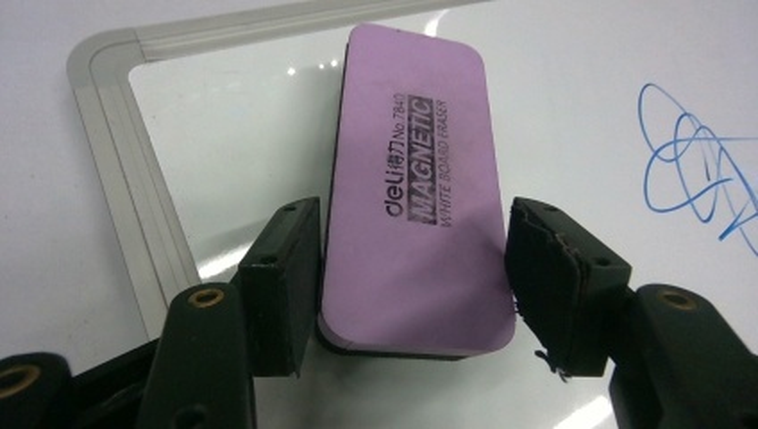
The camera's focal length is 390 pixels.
Query: Teleop here, how wide is the purple magnetic eraser so I can set the jaws? Tell me briefly.
Result: The real width of the purple magnetic eraser is roughly 46 mm.
